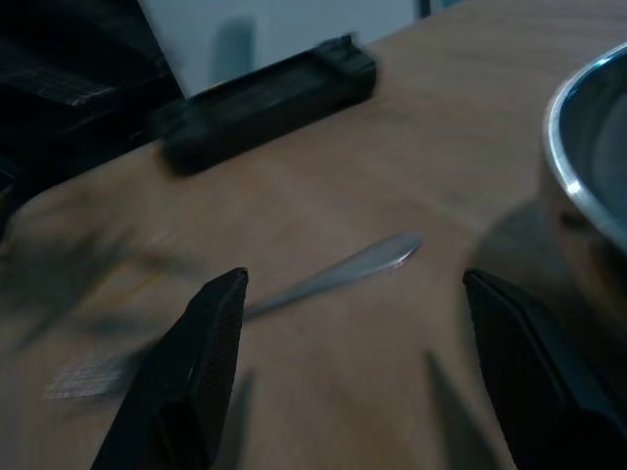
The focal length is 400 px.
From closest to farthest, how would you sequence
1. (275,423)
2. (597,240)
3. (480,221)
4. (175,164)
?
(597,240), (275,423), (480,221), (175,164)

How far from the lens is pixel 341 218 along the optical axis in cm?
21.9

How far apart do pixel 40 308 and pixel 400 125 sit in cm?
25.7

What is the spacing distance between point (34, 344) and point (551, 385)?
0.730 feet

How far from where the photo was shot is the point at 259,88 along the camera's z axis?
13.65 inches

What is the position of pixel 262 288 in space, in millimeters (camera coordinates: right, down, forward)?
(-24, 28, 190)

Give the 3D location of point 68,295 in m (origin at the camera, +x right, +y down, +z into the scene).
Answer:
(-0.138, 0.037, 0.225)

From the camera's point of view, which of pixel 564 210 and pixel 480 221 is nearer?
pixel 564 210

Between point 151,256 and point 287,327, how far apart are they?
114mm

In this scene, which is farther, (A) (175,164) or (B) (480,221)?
(A) (175,164)

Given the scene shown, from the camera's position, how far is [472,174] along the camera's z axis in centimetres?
21.9

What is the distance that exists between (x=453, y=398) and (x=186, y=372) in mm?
95

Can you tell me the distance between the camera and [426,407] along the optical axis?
12.7 cm

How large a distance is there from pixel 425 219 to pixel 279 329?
91 millimetres

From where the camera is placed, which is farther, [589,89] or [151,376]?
[589,89]

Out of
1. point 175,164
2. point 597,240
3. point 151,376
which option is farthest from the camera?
point 175,164

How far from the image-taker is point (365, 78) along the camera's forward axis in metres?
0.33

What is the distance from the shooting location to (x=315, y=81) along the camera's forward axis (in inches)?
13.15

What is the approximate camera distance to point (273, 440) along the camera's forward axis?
13.1cm

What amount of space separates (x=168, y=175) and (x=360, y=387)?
0.25 m

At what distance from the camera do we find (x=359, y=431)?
12.7 cm

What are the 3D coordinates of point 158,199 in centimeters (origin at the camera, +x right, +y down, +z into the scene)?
(-11.6, -2.3, 29.8)

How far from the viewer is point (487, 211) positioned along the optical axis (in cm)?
19.4
